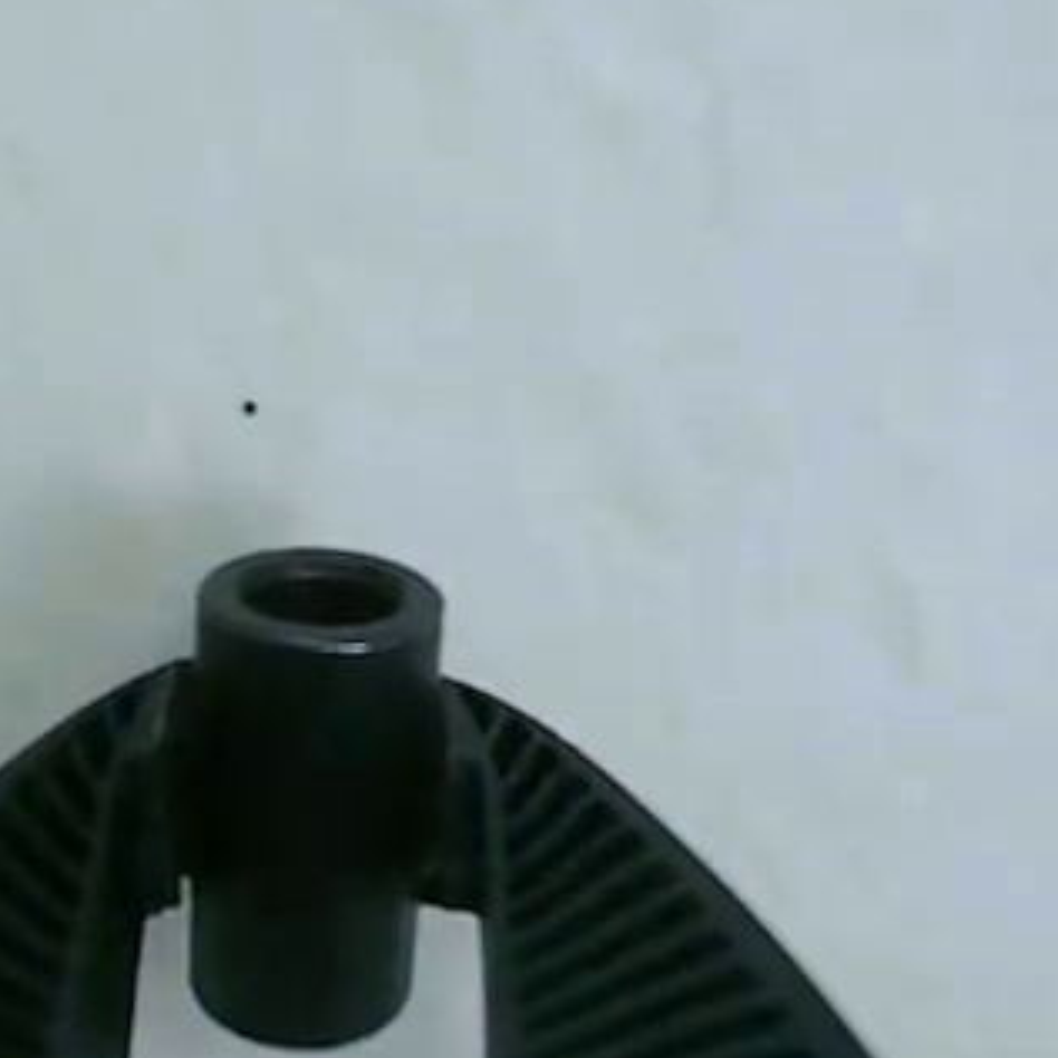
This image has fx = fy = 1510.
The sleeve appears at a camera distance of 0.12 metres.
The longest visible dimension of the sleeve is 0.04 metres.
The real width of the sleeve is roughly 0.02 metres.
